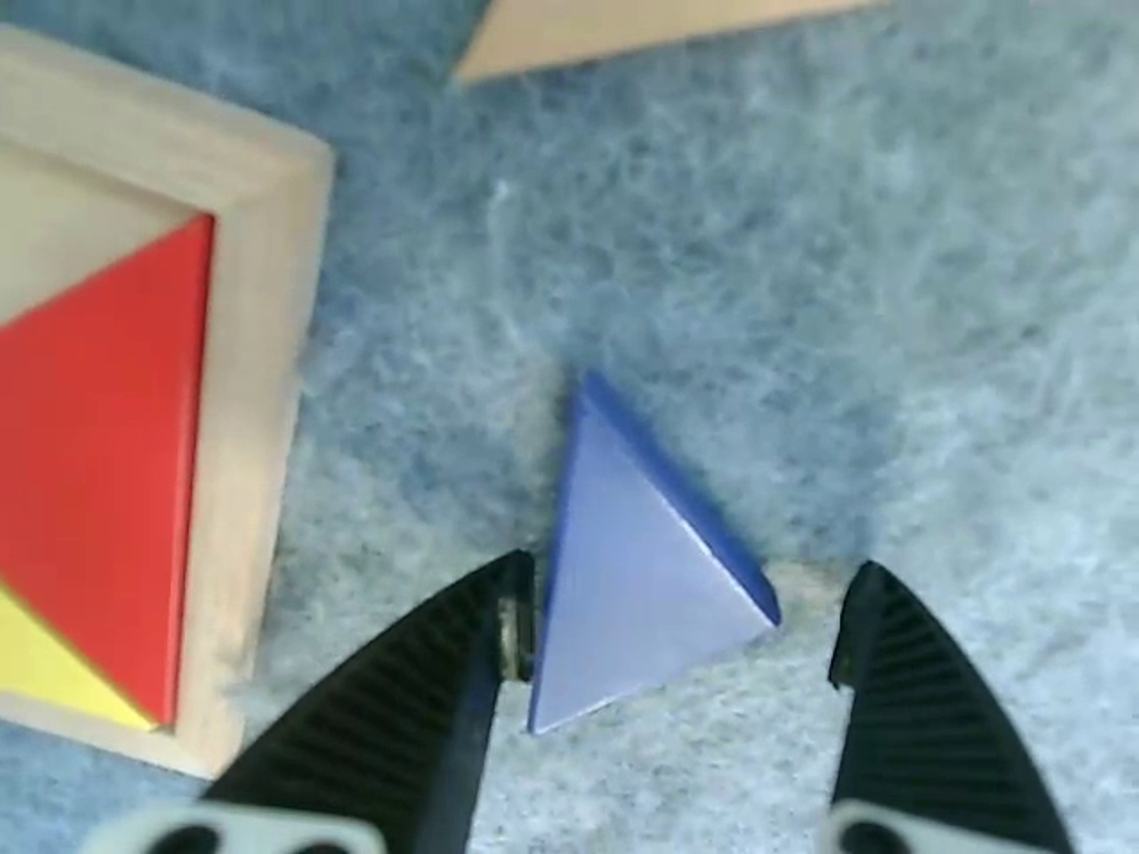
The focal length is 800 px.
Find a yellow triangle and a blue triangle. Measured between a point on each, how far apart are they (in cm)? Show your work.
Yellow triangle: at (41, 668), depth: about 13.6 cm
Blue triangle: at (654, 591), depth: about 11.9 cm
Offset across the image: about 10.3 cm
Depth offset = 13.6 - 11.9 = 1.7 cm
Distance = sqrt(offset across the image^2 + depth offset^2) = sqrt(10.3^2 + 1.7^2) = 10.4 cm
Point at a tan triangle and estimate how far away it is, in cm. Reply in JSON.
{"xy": [524, 34], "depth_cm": 8.0}
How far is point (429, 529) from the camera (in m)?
0.13
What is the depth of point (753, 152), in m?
0.09
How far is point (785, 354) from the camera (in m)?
0.11
